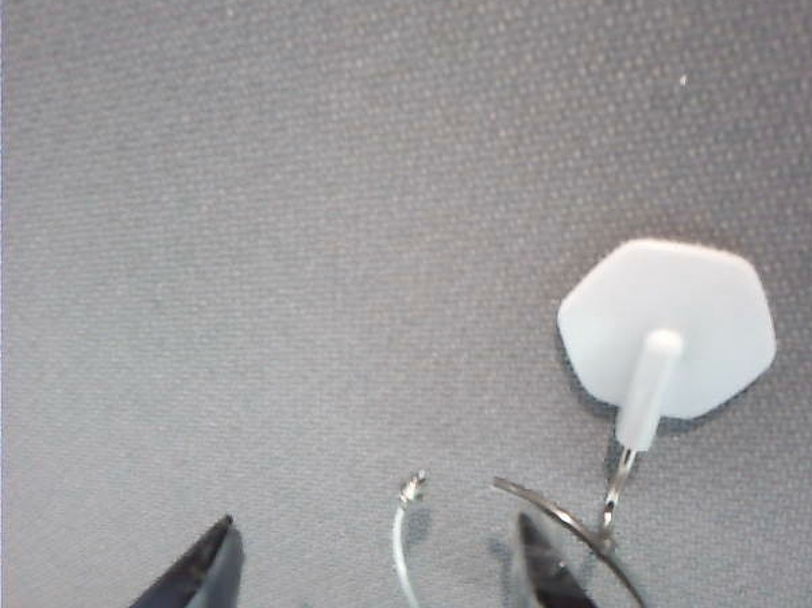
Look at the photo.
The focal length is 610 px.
jaw tips to the short white peg at (648,390) forward along the gripper's pointing direction - 0.011 m.
jaw tips to the earring at (412,488) forward along the gripper's pointing direction - 0.021 m.
jaw tips to the hook at (668,326) forward along the gripper's pointing direction - 0.013 m.
